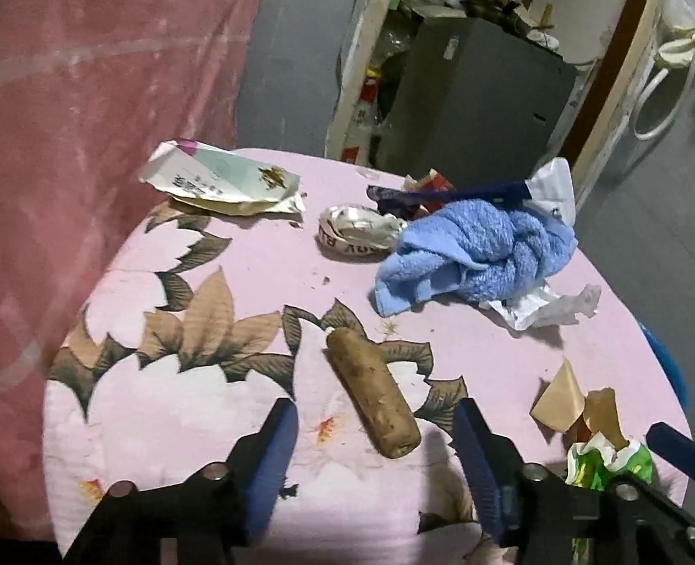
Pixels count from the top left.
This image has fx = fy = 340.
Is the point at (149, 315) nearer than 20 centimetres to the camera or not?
Yes.

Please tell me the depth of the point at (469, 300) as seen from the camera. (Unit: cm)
It's about 20.9 centimetres away.

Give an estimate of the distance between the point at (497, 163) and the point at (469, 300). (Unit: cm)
Best guess: 117.1 centimetres.

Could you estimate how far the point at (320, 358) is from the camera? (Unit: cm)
I'd estimate 14.6 centimetres.

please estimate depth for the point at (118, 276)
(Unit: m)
About 0.150 metres from the camera.

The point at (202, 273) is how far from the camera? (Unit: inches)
About 6.6 inches from the camera.

